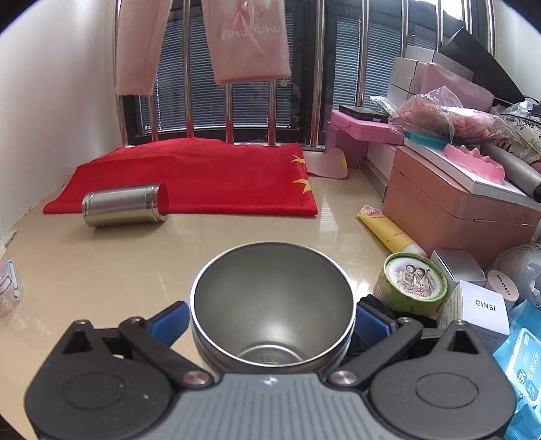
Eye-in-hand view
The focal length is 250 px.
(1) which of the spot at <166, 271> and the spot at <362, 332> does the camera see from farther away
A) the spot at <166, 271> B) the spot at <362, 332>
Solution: A
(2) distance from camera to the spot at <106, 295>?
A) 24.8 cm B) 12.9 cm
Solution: A
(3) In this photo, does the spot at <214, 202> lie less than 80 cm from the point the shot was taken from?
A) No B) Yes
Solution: B
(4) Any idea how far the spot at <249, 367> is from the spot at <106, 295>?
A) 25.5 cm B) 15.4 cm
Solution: A
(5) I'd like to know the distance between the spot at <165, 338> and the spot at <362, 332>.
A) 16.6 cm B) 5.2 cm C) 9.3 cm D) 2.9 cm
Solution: C
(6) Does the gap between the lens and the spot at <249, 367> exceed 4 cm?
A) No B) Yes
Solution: B
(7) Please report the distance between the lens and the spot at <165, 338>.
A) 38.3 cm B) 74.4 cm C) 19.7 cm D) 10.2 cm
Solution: D
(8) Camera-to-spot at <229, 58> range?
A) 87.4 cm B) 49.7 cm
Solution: B
